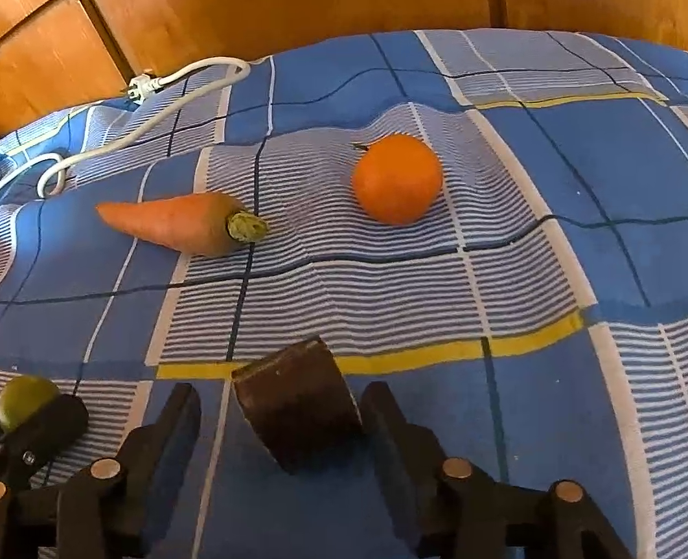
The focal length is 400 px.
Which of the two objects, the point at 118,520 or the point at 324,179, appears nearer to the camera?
the point at 118,520

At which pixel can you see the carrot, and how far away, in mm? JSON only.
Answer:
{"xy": [177, 221], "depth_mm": 174}

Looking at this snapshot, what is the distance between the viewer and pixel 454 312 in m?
0.141

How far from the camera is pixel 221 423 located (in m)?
0.128

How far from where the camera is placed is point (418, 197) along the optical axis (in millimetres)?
156

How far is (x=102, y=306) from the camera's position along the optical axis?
0.179 meters

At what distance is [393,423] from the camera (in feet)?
0.307

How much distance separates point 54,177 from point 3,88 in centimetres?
19.8

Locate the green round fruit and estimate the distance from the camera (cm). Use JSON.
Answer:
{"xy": [26, 396], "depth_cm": 12.0}

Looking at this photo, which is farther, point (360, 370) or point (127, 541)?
point (360, 370)

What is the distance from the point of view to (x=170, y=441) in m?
0.082

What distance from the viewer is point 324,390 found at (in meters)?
0.103

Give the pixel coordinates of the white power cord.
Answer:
(187,95)

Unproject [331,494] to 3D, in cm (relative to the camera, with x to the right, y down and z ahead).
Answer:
(-0.2, 6.4, 10.7)

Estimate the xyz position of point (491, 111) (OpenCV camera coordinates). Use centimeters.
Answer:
(9.4, -10.2, 21.9)

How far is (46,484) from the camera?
0.115 m

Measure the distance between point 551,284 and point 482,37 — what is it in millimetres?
262

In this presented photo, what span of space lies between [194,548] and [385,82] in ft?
0.894

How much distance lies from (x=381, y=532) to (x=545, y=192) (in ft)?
0.504

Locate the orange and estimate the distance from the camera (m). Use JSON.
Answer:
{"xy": [396, 179], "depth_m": 0.154}

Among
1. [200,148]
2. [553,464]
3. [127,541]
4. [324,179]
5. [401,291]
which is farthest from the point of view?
[200,148]
